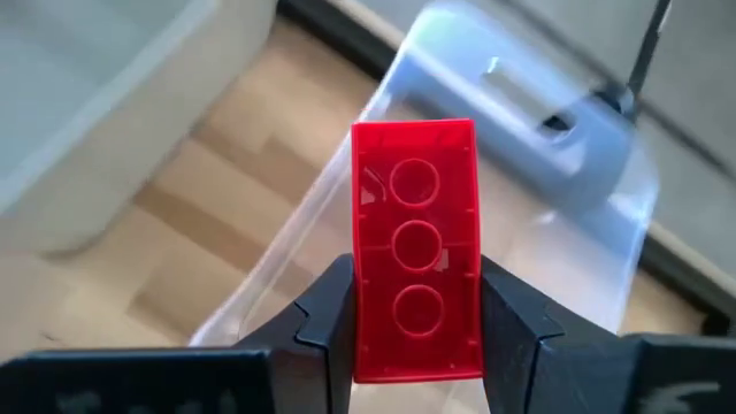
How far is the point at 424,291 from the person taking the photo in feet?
0.299

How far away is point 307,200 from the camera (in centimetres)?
21.1

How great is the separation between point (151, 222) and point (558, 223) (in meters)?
0.251

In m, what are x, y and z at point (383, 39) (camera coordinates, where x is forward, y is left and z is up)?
(0.232, -0.006, 0.105)

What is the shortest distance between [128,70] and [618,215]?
0.993ft

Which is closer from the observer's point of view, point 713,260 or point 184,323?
point 184,323

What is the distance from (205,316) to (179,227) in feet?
0.154

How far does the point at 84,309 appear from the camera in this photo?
16.8 cm

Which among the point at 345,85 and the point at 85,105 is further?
the point at 345,85

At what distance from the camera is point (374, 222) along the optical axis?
9.4cm

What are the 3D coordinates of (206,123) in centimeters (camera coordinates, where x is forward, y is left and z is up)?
(20.3, 9.2, 4.6)

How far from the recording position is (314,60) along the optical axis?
9.13 inches

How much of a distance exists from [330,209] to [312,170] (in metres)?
0.025

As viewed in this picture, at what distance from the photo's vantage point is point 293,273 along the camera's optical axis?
20.0cm

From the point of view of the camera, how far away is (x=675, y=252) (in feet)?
0.843

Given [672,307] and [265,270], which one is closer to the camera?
[265,270]

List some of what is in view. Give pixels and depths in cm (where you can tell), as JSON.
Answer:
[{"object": "red block", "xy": [415, 248], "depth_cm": 9.3}, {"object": "clear bin", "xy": [523, 137]}]

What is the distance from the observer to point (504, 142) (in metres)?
0.236
